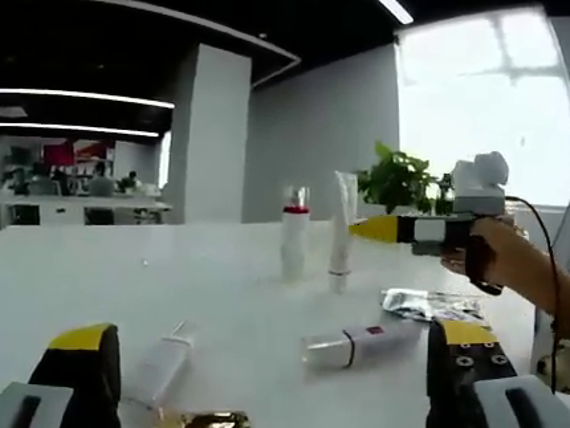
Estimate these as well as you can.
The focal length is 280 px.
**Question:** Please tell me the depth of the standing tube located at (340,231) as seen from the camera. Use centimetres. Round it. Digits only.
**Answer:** 42

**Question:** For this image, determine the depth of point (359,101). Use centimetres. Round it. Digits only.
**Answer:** 271

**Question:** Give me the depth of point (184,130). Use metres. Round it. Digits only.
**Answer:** 2.82

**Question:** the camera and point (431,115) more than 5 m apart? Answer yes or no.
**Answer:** No

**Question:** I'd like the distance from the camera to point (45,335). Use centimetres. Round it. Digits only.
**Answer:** 19

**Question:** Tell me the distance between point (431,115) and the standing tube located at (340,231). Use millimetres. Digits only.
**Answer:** 2328

